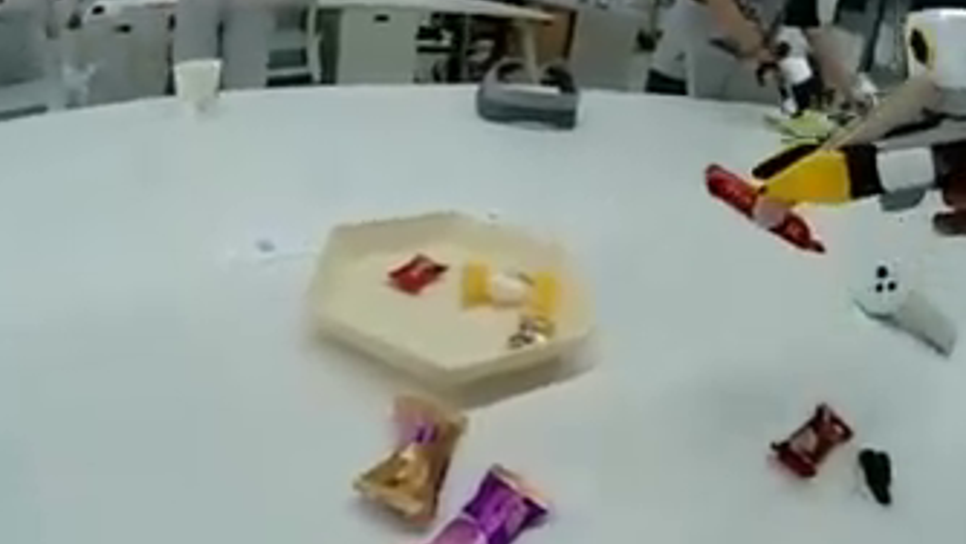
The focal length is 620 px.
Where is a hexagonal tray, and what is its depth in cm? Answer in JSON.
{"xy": [441, 342], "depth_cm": 41.7}
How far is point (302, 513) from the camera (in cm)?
29.1
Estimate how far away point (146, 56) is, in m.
1.99
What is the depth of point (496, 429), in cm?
36.0
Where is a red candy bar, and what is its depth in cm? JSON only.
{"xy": [799, 452], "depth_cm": 35.1}
